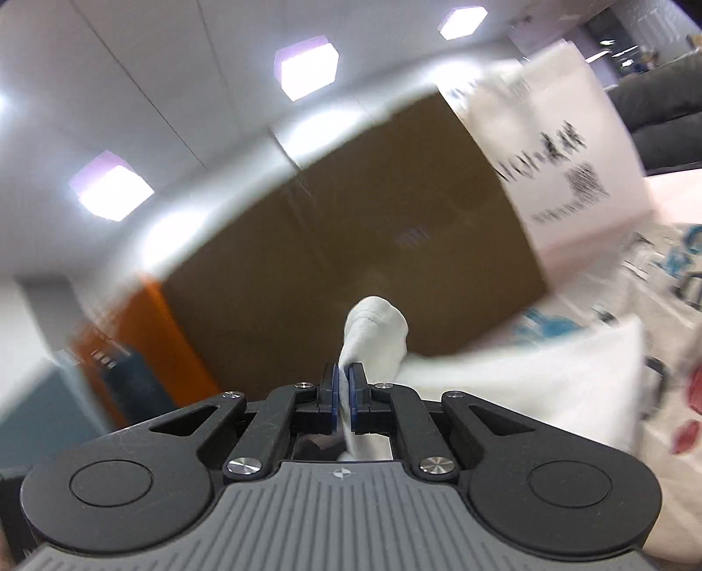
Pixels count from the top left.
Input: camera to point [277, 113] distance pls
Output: 3389 millimetres.
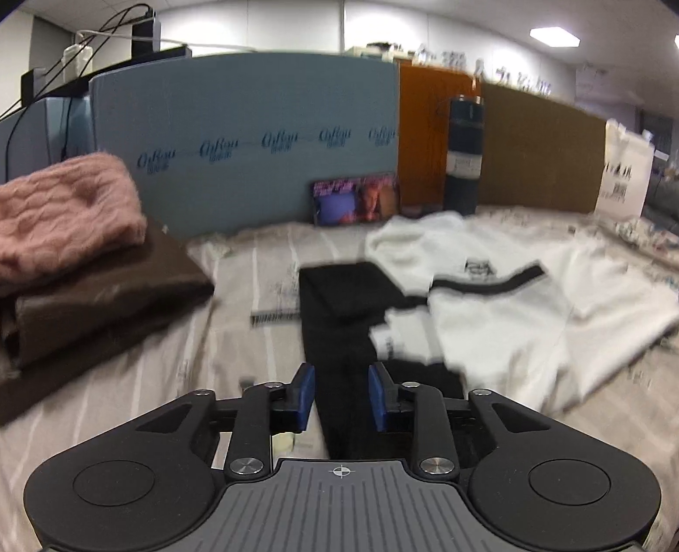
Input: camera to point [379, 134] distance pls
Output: 489 millimetres.
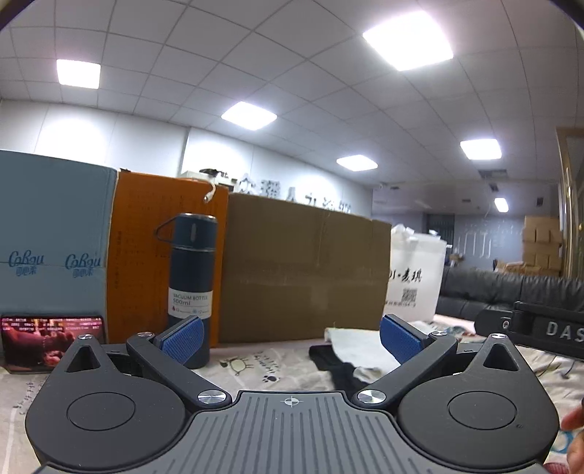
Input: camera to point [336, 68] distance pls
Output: 2119 millimetres.
